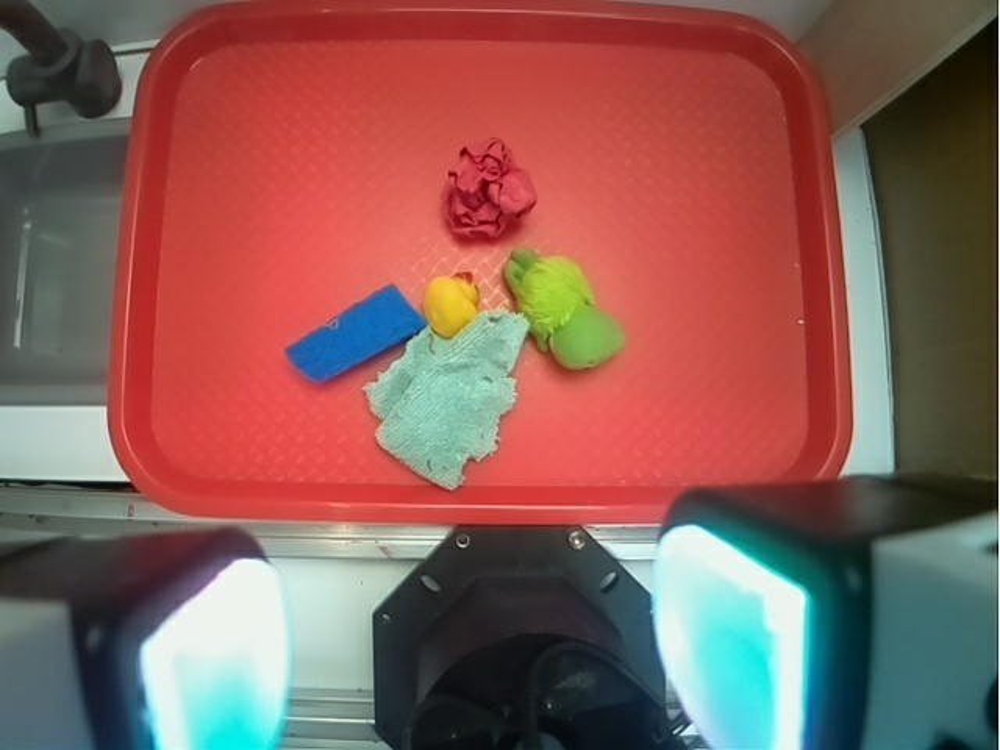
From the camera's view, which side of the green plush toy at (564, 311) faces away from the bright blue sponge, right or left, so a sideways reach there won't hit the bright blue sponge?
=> Right
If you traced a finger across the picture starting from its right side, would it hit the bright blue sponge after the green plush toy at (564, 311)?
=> Yes
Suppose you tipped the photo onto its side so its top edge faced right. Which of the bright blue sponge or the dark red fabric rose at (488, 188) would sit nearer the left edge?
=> The bright blue sponge
